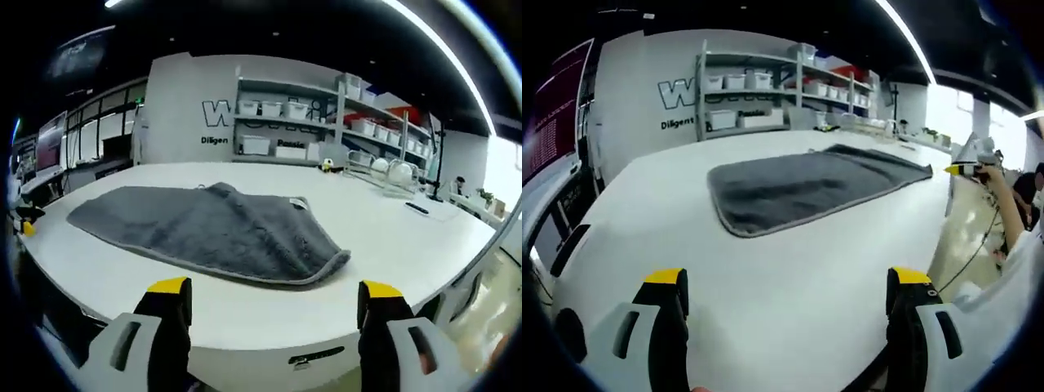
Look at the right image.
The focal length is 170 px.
The distance from the camera to the desk at (x=791, y=269) is 16.3 cm.
The direct distance between the desk at (x=791, y=269) and pixel (x=815, y=109) works out to 390.5 cm.
Of pixel (x=750, y=259) and pixel (x=768, y=320), the shallower in depth is pixel (x=768, y=320).
Measured point to point, pixel (x=750, y=259) and pixel (x=854, y=200) are 20.1 cm apart.
In camera coordinates, pixel (x=854, y=200) has a depth of 28.4 cm.
The camera is separated from pixel (x=694, y=224) by 22.2 cm.
